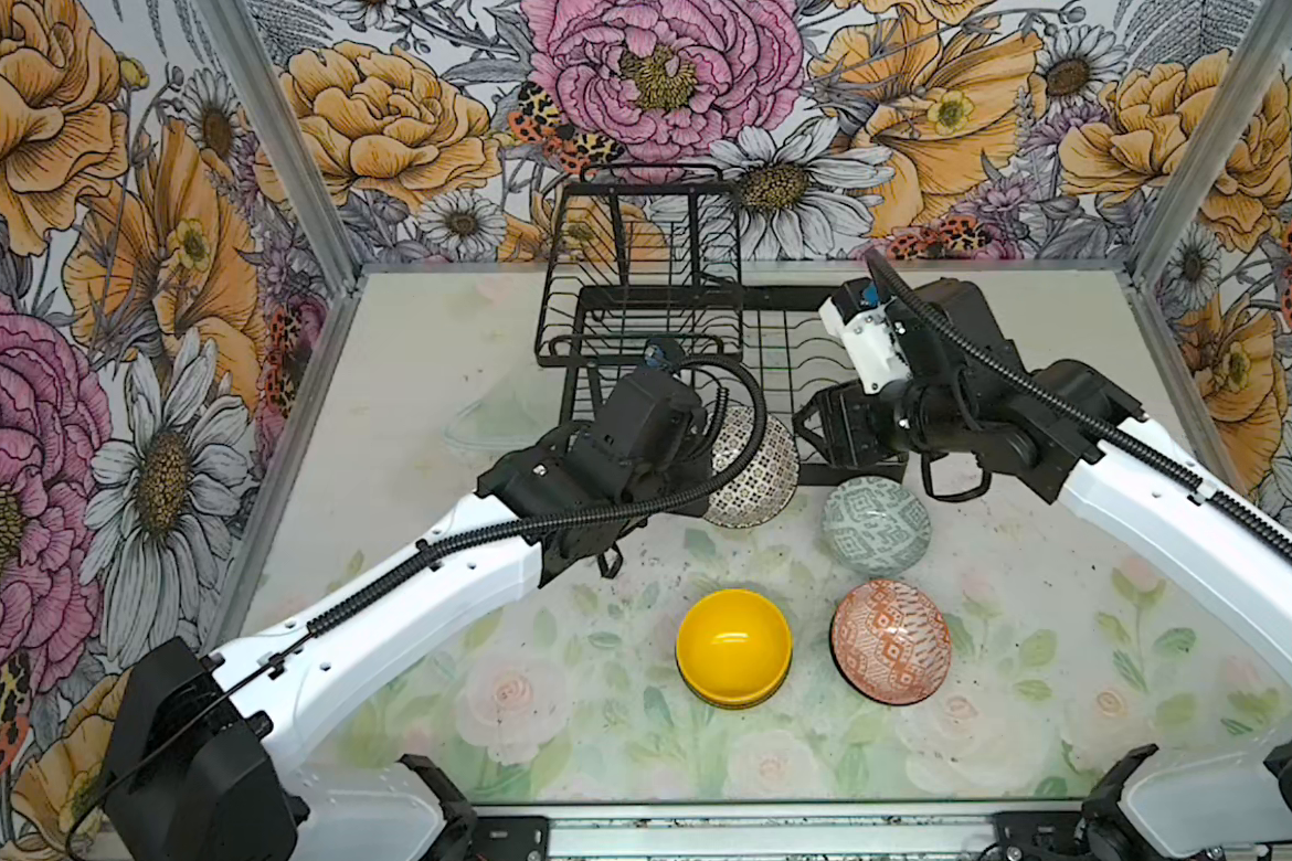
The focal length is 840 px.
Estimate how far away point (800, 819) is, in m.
0.790
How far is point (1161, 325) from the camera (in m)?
1.236
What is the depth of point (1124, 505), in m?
0.494
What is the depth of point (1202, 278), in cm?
114.5
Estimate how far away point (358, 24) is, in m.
0.989
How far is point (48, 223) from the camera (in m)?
0.715
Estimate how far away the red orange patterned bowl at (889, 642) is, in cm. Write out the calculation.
Opposite edges: (889, 580), (889, 705)
Physical size ≈ 11.9 cm
Size in the image = 705 - 580 = 125 px
Depth = focal length · physical size / size in the image = 840 · 11.9 / 125 = 80.0 cm
